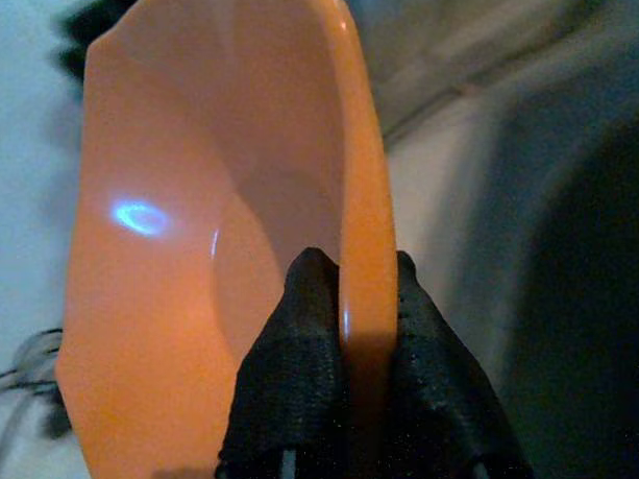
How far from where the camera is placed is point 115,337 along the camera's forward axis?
19.9 cm

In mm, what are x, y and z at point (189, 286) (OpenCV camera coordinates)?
(-61, 22, 197)

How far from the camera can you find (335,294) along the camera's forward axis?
72mm

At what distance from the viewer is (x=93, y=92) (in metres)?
0.176

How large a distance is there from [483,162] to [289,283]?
0.251m

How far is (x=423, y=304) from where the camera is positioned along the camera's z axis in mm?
67

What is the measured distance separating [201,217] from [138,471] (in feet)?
0.358

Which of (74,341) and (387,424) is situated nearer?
(387,424)

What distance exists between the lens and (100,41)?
0.164 m

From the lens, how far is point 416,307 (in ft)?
0.218

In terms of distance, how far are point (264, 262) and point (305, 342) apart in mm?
105

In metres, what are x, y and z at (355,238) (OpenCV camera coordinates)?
(0.005, 0.000, 0.064)

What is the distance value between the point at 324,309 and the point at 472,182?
244mm

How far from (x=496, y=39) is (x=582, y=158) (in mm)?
145

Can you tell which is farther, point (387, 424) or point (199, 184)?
point (199, 184)

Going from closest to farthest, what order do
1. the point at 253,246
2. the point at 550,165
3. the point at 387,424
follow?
the point at 387,424, the point at 253,246, the point at 550,165

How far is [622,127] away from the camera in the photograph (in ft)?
0.728

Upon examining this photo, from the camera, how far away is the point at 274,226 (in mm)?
158

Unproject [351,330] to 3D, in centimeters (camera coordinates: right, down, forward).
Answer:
(0.5, 1.3, 6.3)

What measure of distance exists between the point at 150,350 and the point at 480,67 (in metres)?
0.317

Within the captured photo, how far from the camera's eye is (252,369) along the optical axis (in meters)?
0.062

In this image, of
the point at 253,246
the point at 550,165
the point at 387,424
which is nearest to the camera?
the point at 387,424

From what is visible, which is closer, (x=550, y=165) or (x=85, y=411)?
(x=85, y=411)
